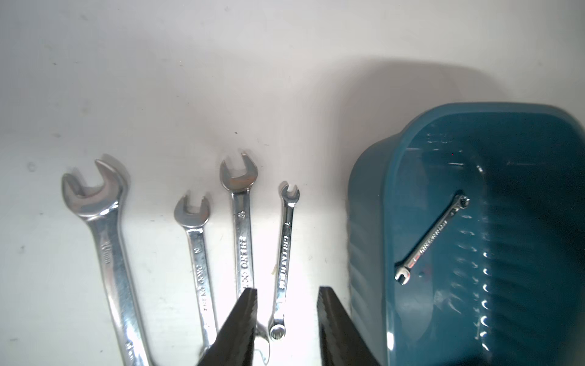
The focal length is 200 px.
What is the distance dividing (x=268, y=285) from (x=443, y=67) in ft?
0.782

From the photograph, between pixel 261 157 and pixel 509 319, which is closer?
pixel 261 157

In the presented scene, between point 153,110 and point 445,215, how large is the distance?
24.8 cm

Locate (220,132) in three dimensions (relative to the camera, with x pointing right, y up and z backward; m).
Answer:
(-0.051, 0.033, -0.151)

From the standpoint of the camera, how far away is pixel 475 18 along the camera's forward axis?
0.198 m

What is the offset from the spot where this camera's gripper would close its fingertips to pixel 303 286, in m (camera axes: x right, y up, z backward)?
(0.010, -0.029, -0.068)

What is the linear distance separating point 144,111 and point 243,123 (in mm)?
67

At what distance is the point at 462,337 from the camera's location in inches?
7.55

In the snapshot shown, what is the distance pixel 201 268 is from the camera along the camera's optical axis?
0.486ft

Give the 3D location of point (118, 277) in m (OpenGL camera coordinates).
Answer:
(-0.115, -0.061, -0.137)

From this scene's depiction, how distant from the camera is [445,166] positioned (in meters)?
0.182

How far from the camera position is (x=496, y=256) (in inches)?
7.26

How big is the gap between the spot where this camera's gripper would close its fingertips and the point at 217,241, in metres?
0.077

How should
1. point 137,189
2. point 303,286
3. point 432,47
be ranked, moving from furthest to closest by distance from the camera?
point 432,47
point 303,286
point 137,189

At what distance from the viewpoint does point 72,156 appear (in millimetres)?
132

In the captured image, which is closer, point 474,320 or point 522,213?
point 522,213

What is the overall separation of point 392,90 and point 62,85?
24.1cm

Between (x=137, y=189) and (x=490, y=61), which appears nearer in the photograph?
(x=137, y=189)

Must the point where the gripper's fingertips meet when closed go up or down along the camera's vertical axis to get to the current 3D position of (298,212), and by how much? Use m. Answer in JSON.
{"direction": "up", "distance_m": 0.026}

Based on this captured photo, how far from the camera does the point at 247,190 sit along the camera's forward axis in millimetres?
153

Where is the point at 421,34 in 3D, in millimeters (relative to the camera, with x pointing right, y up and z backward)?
(120, 123, -185)

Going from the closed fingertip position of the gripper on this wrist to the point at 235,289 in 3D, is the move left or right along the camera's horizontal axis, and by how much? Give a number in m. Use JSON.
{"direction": "left", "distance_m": 0.041}

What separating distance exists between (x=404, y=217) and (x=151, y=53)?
8.99 inches

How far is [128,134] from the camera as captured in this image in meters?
0.139

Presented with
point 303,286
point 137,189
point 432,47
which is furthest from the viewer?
point 432,47

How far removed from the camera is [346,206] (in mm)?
171

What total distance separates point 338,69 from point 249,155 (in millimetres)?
99
